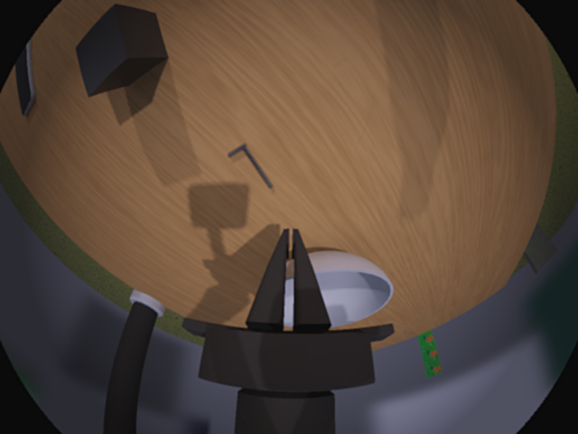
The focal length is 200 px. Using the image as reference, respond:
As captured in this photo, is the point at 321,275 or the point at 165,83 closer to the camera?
the point at 165,83

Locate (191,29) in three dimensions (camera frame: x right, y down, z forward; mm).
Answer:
(-64, -123, 74)

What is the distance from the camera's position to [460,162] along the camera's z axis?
0.129 metres

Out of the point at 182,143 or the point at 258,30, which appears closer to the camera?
the point at 258,30

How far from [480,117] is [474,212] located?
4.88 inches

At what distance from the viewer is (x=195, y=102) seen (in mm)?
110

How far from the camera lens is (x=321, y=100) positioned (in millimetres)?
111

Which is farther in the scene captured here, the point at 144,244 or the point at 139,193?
the point at 144,244

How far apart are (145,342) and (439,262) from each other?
55.8 cm

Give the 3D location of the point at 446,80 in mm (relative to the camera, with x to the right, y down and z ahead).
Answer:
(120, -103, 87)

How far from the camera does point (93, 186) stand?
5.85 inches

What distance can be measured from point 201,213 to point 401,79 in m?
0.201

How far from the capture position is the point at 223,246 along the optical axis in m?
0.203

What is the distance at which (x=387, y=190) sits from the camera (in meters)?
0.154

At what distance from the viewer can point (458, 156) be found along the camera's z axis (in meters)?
0.126

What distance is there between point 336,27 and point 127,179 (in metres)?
0.218

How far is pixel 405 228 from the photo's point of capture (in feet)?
0.601

